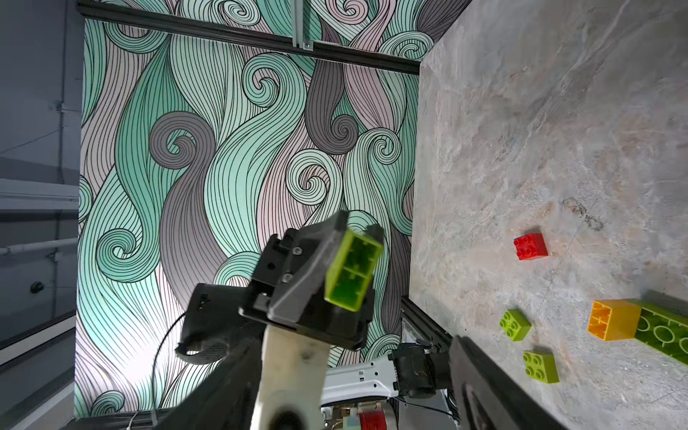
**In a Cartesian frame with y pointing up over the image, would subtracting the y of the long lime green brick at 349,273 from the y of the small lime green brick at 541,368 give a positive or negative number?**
negative

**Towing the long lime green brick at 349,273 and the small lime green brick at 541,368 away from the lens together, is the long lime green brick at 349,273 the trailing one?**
yes

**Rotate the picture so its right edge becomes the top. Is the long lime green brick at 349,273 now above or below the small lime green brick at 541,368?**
below

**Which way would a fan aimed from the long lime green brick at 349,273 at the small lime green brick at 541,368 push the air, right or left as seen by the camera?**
right

